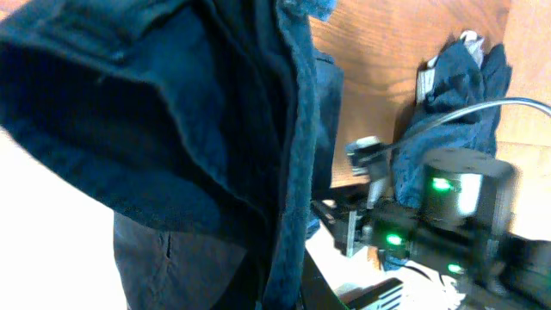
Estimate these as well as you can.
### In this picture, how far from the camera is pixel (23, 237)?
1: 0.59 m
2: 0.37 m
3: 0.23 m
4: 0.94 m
3: 0.23 m

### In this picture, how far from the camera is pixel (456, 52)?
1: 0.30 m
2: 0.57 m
2: 0.57 m

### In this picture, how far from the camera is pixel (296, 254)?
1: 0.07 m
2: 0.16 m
1: 0.07 m

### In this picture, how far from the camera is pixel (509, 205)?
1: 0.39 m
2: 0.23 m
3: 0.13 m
2: 0.23 m

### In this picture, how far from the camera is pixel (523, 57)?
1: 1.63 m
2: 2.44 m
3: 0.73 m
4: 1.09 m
3: 0.73 m

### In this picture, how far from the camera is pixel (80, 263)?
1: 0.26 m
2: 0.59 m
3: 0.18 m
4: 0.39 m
1: 0.26 m

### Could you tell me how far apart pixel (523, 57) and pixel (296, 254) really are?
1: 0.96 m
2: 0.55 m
1: 0.96 m

